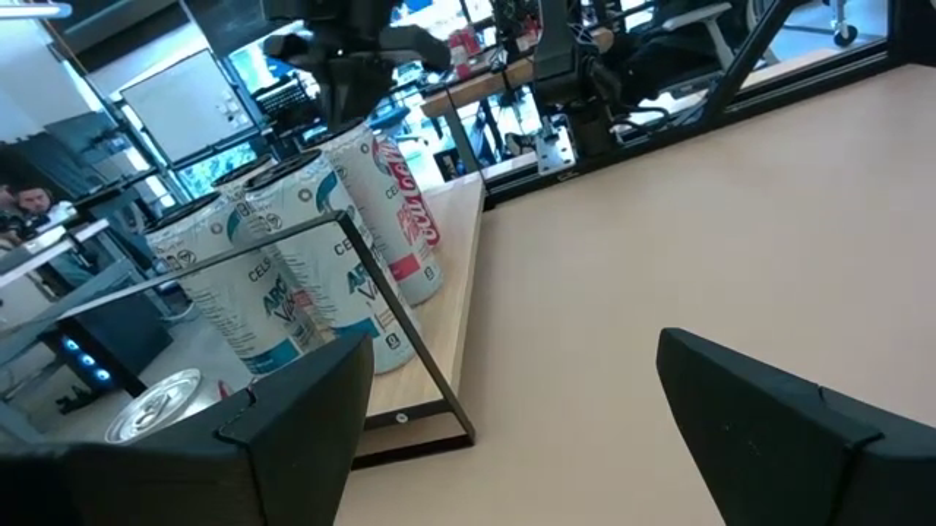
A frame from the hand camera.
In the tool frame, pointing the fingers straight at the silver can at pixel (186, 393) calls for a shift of 17.4 centimetres left and 10.3 centimetres down.
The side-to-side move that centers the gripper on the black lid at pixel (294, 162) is 12.6 centimetres left.
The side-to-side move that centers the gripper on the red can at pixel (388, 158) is 8.4 centimetres left.
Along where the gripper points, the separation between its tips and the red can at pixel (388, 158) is 31.5 centimetres.
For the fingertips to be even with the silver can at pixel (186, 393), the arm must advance 12.9 centimetres.
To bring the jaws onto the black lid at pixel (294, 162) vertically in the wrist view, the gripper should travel 1.5 centimetres up.
